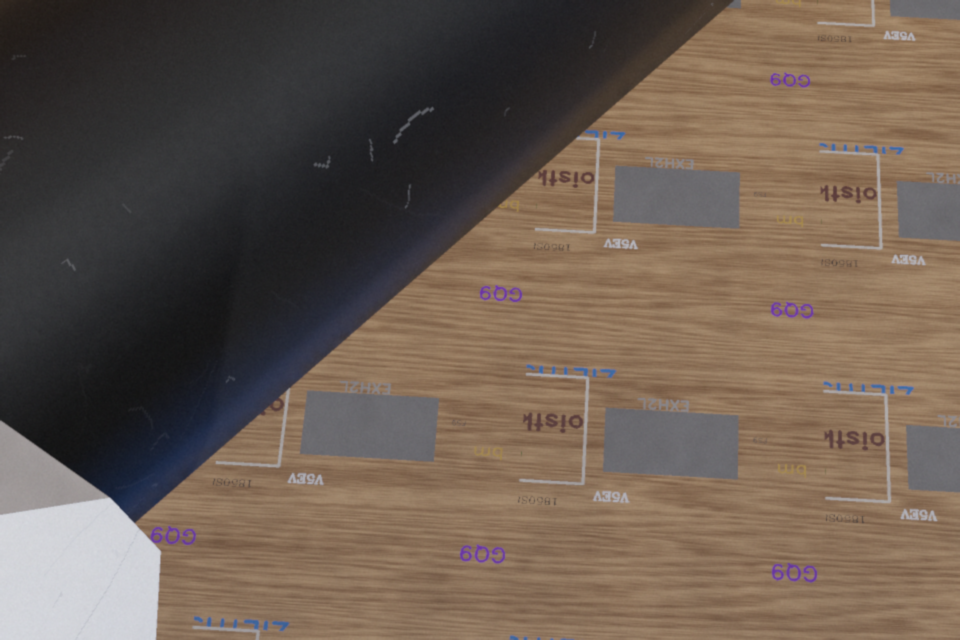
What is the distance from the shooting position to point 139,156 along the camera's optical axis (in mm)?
323

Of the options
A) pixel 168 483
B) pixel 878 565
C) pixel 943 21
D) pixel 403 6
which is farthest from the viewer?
pixel 943 21

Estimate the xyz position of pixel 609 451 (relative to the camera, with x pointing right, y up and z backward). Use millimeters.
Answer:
(90, -91, -1631)

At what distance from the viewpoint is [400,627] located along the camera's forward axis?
1.559m

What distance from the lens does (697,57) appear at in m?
1.817

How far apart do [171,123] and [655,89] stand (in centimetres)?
148.9

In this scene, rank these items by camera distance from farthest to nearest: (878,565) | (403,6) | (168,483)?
(878,565) > (403,6) > (168,483)

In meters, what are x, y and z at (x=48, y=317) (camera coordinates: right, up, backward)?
(-0.056, 0.000, -0.305)

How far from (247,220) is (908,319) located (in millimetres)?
1398

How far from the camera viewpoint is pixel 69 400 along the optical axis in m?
0.306

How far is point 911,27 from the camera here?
183.4cm

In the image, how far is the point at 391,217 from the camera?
364 mm

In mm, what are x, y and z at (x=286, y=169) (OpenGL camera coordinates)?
(-28, 22, -342)

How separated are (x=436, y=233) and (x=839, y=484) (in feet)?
4.157

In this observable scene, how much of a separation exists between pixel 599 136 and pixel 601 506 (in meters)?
0.315

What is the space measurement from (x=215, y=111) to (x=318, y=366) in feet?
4.380

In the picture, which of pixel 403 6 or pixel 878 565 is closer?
pixel 403 6

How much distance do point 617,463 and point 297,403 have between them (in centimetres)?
22.8

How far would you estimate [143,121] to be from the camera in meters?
0.327

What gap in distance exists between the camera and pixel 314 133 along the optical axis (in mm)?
347

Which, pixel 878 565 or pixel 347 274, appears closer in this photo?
pixel 347 274

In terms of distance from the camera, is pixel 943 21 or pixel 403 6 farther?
pixel 943 21

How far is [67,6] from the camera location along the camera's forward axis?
33.9 cm
